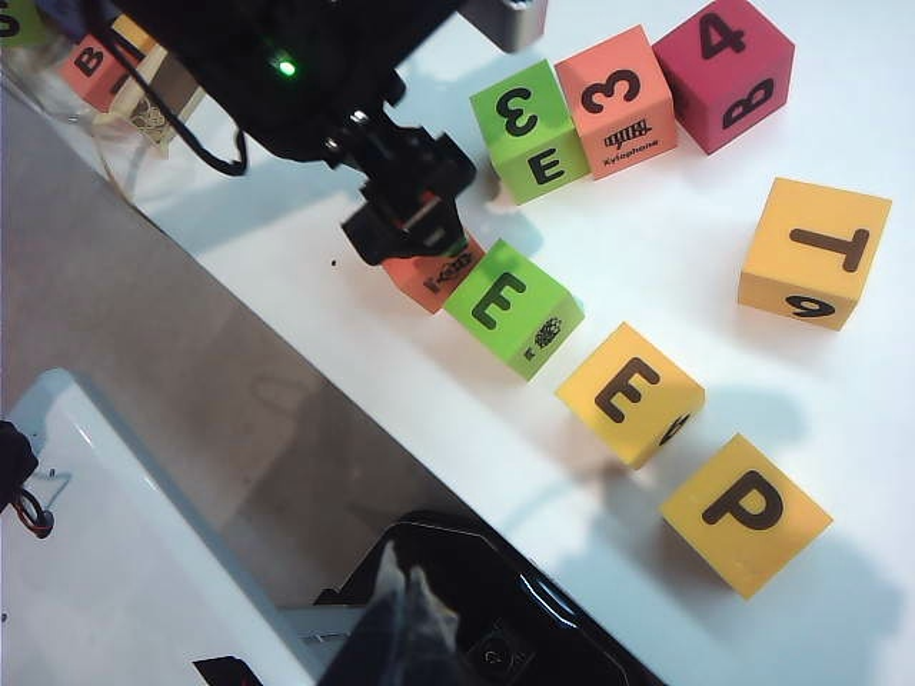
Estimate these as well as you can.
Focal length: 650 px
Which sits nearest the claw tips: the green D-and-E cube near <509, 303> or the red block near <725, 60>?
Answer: The green D-and-E cube.
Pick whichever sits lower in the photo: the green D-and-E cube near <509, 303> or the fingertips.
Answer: The fingertips.
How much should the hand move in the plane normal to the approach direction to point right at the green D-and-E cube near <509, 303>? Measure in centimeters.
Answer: Right by 2.7 cm and down by 8.0 cm.
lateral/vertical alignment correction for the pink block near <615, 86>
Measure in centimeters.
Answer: Right by 8.3 cm and up by 1.5 cm.
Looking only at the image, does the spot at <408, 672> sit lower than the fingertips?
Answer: Yes.
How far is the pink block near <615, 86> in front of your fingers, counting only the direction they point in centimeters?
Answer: ~31.0 cm.
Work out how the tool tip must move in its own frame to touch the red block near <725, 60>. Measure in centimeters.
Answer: Right by 13.5 cm, up by 2.9 cm and forward by 29.9 cm.
